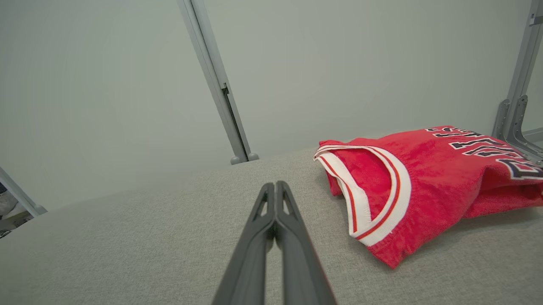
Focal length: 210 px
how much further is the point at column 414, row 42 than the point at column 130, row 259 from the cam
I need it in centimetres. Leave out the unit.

34.3

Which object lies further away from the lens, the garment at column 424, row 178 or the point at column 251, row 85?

point at column 251, row 85

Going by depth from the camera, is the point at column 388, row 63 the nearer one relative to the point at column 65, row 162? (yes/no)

Yes

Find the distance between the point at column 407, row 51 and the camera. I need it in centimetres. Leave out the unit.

61.5

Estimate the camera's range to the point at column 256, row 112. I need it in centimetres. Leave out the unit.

70.4

